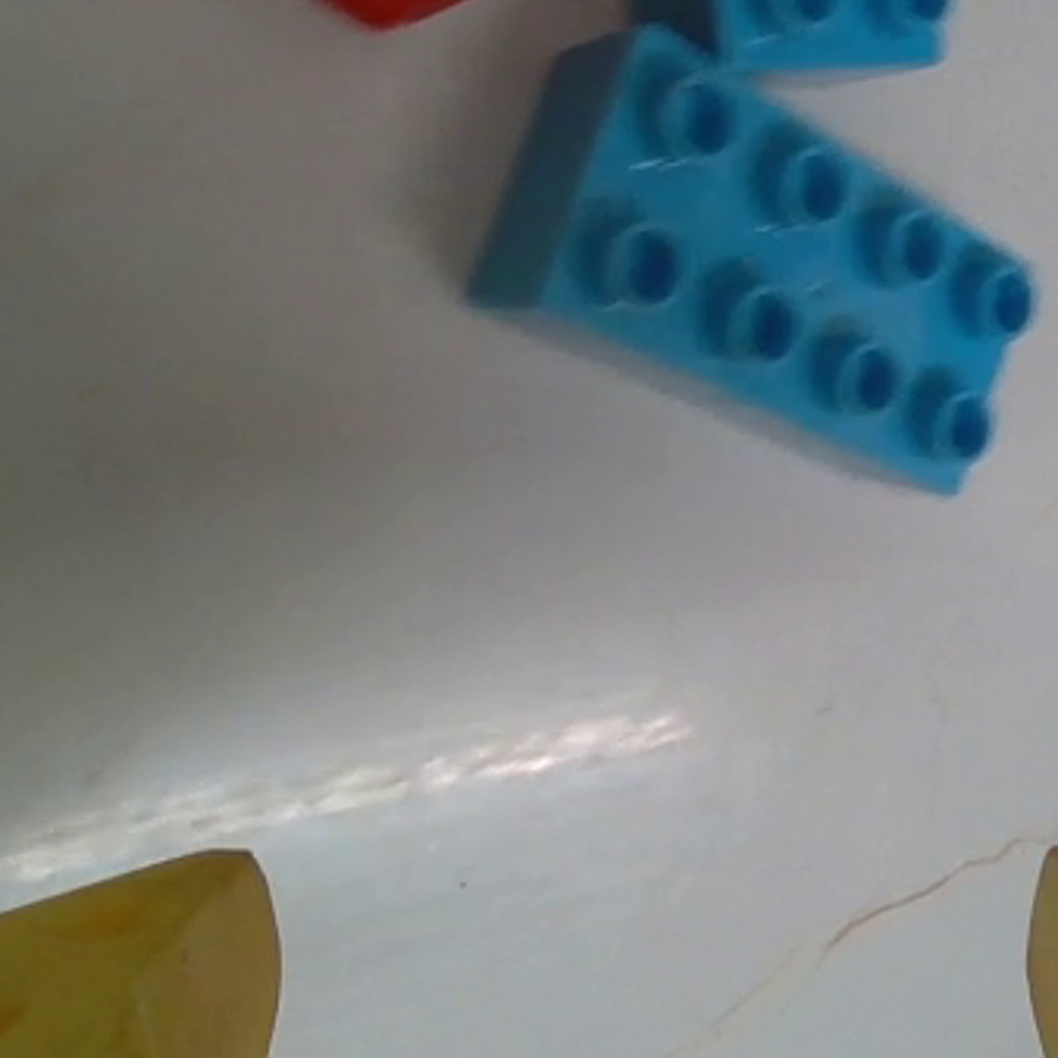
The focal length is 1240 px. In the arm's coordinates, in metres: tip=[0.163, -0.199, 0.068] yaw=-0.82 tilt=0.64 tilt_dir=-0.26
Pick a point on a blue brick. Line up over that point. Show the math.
Blue brick: at (755, 258)
Spot straight below the gripper: (392, 715)
Error right in the picture ≈ 0.035 m
Error up in the picture ≈ 0.051 m
Picture right, in the arm's axes = (cos(yaw), sin(yaw)) = (cos(-0.82), sin(-0.82)) = (0.682, -0.731)
Picture up, in the arm's axes = (-sin(yaw), cos(yaw)) = (0.731, 0.682)
Move = error right * picture right + error up * picture up = 0.035 * (0.682, -0.731) + 0.051 * (0.731, 0.682) = (0.061, 0.009) m
Goal = tip + move = (0.163, -0.199) + (0.061, 0.009) = (0.224, -0.190) m
Distance to move = sqrt(0.061^2 + 0.009^2) = 0.062 m
Lined up before the move (within 0.02 m)? 0.062 >= 0.02, so no
